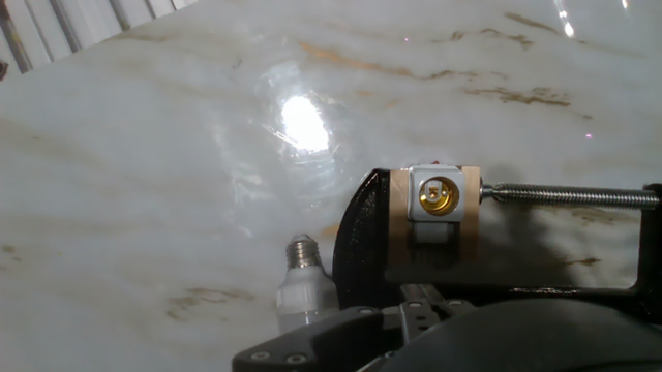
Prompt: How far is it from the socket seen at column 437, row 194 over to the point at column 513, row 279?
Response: roughly 105 mm

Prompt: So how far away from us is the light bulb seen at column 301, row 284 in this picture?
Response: It's roughly 355 mm from the lens.

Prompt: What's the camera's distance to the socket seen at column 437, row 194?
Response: Approximately 366 mm.

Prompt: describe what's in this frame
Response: A black gripper reaches over a glossy marble-patterned surface with a white light bulb and a lamp socket held in a black clamp.

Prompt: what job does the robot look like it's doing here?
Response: It looks like a light bulb is being picked up to go into a socket.

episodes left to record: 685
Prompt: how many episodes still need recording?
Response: 685 episodes

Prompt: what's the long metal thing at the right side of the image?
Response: It's the threaded screw of a clamp.

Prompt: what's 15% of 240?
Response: 36

